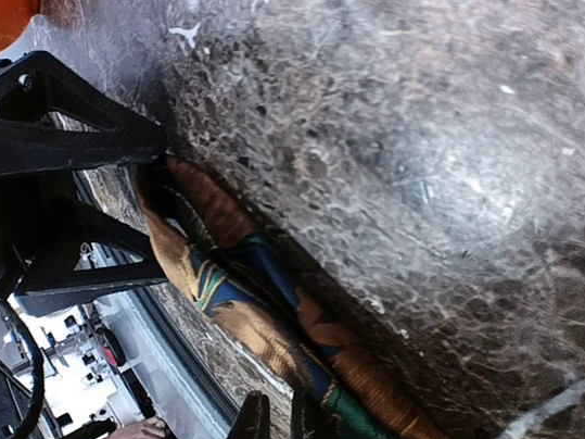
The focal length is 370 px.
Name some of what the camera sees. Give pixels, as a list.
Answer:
- tie (300, 336)

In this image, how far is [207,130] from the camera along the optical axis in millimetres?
104

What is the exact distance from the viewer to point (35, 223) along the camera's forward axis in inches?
5.89

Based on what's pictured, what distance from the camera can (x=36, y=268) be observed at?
0.138 metres

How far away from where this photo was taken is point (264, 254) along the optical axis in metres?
0.091

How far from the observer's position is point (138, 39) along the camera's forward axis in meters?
0.118

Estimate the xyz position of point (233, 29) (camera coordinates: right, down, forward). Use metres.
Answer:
(-0.013, -0.044, 0.079)

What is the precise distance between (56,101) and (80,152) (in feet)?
0.145

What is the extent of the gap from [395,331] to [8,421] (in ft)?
21.770

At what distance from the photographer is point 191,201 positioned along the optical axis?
11.2cm

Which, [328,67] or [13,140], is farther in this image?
[13,140]

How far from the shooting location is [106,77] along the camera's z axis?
6.22 inches

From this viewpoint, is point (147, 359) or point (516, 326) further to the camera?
point (147, 359)

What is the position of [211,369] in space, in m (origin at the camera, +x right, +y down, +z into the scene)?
(-0.047, 0.088, 0.202)

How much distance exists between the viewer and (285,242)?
3.78 inches

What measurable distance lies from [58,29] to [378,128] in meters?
0.273

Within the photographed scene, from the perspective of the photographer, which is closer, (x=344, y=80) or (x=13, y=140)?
(x=344, y=80)

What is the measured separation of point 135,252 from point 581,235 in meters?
0.161
